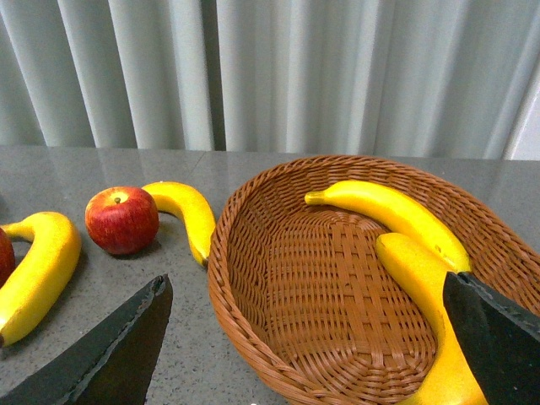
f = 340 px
**Question:** How far to go forward till I'm level with the banana at (42, 274)?
**Answer:** 14 centimetres

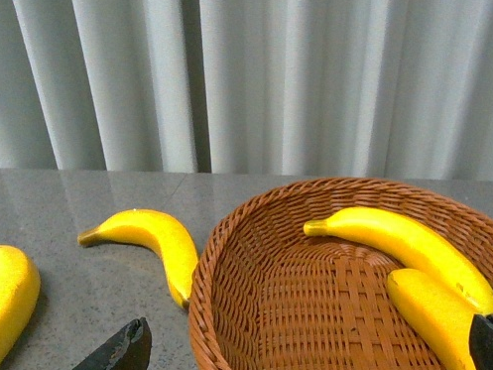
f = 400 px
**Question:** How far to go forward till I'm level with the basket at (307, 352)?
**Answer:** 13 centimetres

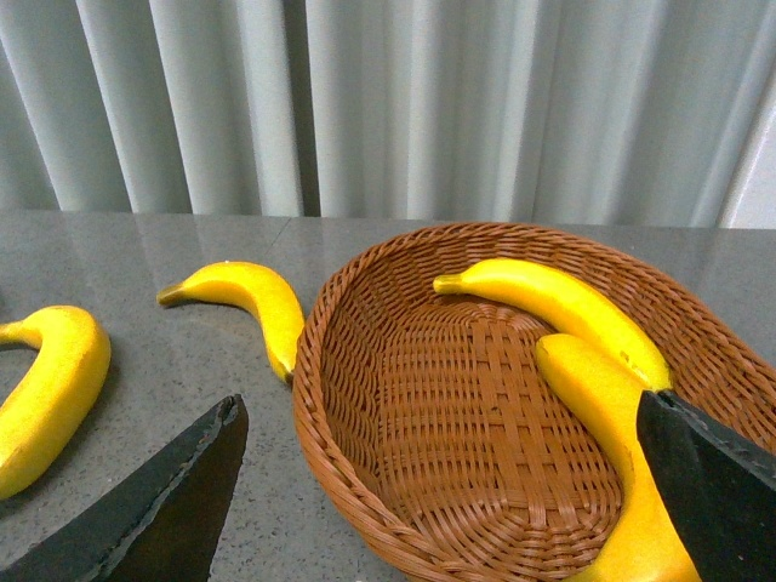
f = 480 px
**Question:** How far to go forward till I'm level with the basket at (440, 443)?
**Answer:** 12 centimetres

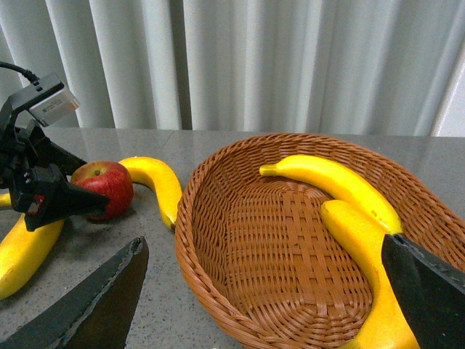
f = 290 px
**Question:** How far to go forward till I'm level with the apple?
**Answer:** 21 centimetres

